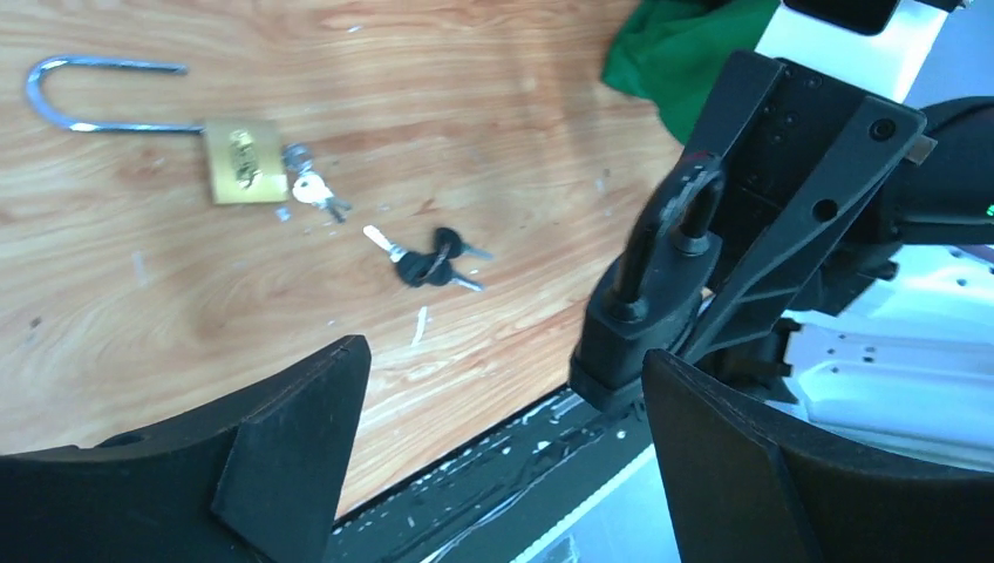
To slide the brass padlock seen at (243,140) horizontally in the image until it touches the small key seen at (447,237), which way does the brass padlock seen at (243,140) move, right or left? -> right
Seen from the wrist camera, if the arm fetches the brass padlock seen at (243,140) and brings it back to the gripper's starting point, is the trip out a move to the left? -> yes
